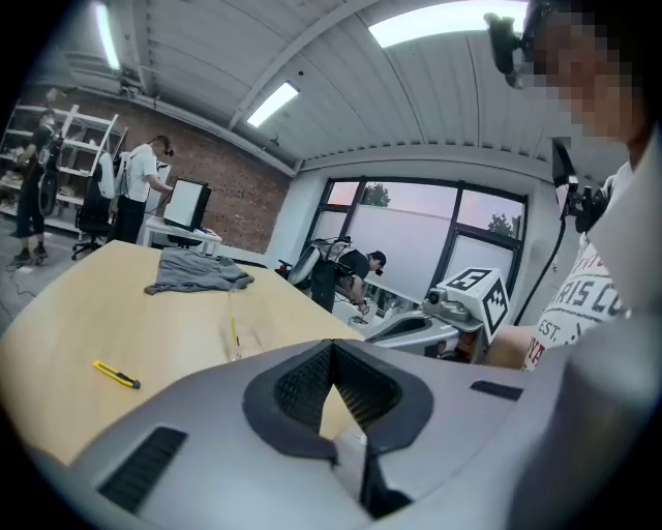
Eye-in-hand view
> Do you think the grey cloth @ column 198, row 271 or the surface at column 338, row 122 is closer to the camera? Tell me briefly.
The grey cloth @ column 198, row 271, it seems.
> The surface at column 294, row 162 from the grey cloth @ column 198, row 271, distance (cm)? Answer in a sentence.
It comes to 404 centimetres.
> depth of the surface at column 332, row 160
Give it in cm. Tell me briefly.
Maybe 287 centimetres.
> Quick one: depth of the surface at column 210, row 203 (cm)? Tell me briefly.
About 272 centimetres.
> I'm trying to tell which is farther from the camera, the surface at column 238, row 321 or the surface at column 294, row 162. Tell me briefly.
Farther: the surface at column 294, row 162
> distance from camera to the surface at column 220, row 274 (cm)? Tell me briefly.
Roughly 60 centimetres from the viewpoint.
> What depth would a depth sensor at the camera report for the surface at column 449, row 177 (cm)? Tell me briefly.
Roughly 180 centimetres.
